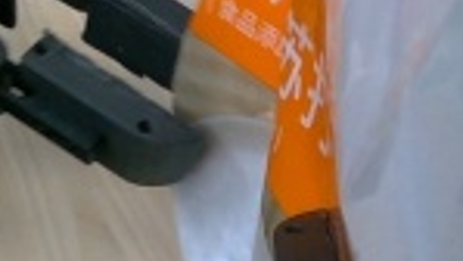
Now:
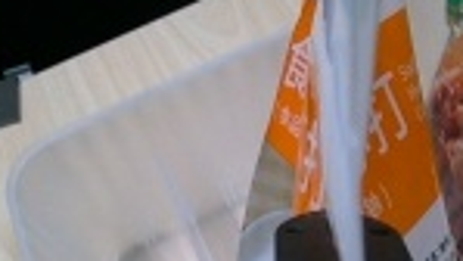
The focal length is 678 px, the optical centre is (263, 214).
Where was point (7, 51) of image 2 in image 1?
out of view
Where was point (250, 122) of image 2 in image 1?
out of view
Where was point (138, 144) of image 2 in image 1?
out of view
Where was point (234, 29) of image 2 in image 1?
out of view
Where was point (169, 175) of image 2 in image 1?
out of view
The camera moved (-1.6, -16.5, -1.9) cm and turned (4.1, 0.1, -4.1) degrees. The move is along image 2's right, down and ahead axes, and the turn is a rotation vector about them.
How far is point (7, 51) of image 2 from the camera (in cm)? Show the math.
In image 1: out of view, so can't triangulate
Depth by eye ≈ 93.7 cm
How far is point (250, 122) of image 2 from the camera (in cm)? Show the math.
In image 1: out of view, so can't triangulate
Depth by eye ≈ 35.0 cm
